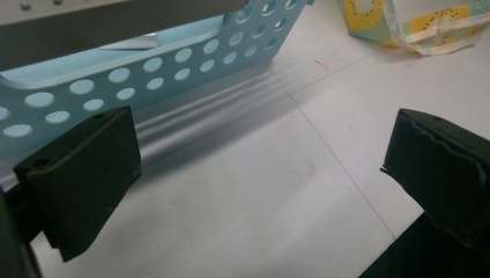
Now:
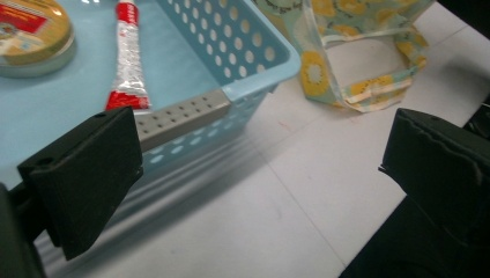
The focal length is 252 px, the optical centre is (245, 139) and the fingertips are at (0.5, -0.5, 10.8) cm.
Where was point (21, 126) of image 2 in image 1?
out of view
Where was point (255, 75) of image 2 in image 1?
out of view
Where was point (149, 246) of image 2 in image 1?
[145, 193]
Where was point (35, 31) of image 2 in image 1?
out of view
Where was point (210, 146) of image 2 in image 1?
[227, 80]
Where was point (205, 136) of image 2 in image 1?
[219, 61]
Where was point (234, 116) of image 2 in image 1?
[258, 35]
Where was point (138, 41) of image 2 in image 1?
out of view
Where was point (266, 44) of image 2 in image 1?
out of view
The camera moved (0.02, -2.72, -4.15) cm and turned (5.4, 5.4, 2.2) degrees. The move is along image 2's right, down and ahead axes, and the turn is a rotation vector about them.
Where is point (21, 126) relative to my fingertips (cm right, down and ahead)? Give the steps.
Match in image 1: out of view, so can't triangulate
Estimated depth ≈ 16.9 cm
Right of the camera ≈ -15.2 cm
Down from the camera ≈ -0.8 cm
From the fingertips = (right, down, depth) − fingertips = (-15.2, -0.8, 16.9) − (0.5, -0.5, 10.8) = (-15.7, -0.3, 6.1) cm
Between the fingers? no
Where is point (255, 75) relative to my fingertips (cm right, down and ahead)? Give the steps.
Match in image 1: out of view, so can't triangulate
Estimated depth ≈ 14.3 cm
Right of the camera = (x − centre x) × depth ÷ focal length = (255 − 245) × 14.3 ÷ 252 = 0.6 cm
Down from the camera = (y − centre y) × depth ÷ focal length = (75 − 139) × 14.3 ÷ 252 = -3.6 cm
From the fingertips = (right, down, depth) − fingertips = (0.6, -3.6, 14.3) − (0.5, -0.5, 10.8) = (0.1, -3.1, 3.5) cm
Between the fingers? no
